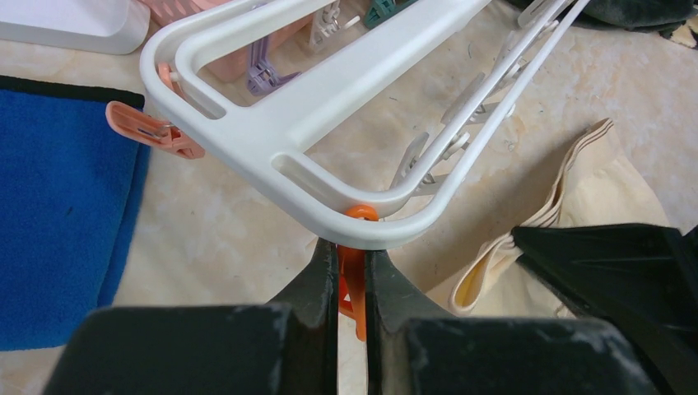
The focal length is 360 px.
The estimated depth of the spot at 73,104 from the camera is 20.8 centimeters.
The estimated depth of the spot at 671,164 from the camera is 38.3 centimeters.
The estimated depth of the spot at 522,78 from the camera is 18.3 centimeters.
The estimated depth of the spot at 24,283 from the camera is 18.5 centimeters.
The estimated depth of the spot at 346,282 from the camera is 12.8 centimeters.
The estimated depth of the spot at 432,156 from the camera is 13.5 centimeters.
